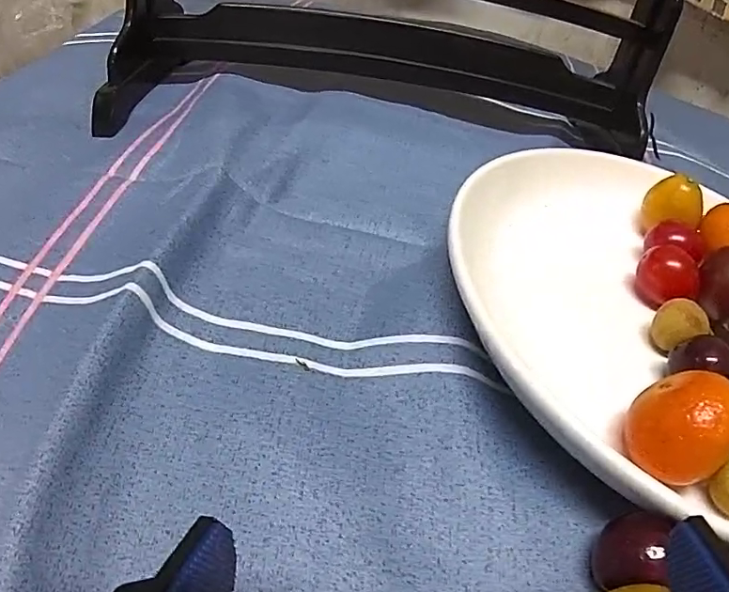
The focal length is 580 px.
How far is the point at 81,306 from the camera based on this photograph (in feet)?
0.69

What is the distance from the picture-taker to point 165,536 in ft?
0.49

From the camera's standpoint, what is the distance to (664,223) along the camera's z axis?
10.63 inches

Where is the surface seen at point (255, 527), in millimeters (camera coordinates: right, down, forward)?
(-33, 66, 157)

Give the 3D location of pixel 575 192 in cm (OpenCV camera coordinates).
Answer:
(11.3, -5.9, 29.9)

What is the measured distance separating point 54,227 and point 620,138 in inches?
13.45

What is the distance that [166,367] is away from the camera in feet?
0.64

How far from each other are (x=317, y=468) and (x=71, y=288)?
129 millimetres

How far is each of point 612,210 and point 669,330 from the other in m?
0.11

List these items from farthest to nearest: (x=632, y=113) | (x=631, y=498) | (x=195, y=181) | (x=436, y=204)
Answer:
1. (x=632, y=113)
2. (x=436, y=204)
3. (x=195, y=181)
4. (x=631, y=498)

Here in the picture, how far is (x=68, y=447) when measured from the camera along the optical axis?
15.4cm

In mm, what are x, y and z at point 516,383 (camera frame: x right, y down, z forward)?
(46, 26, 169)

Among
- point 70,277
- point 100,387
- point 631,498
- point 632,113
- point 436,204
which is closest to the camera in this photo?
point 631,498

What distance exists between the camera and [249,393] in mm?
194

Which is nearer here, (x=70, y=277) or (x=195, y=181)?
(x=70, y=277)

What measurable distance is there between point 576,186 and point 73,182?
0.888 ft

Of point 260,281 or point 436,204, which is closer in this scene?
point 260,281

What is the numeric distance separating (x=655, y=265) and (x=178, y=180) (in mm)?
233

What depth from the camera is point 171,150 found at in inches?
12.04

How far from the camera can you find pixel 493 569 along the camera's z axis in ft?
0.50

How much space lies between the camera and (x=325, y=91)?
38.8cm

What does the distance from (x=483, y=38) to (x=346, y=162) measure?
136 millimetres

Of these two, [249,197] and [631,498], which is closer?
[631,498]
